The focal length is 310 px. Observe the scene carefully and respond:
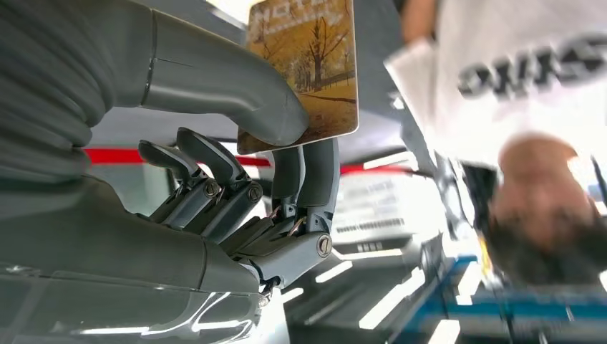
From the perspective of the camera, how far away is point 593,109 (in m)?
0.607

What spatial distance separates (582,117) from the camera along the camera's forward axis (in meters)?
0.620

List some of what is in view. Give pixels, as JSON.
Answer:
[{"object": "room key card", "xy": [304, 68]}]

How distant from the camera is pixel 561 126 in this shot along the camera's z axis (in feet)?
2.107

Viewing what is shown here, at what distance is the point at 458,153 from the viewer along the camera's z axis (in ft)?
2.661
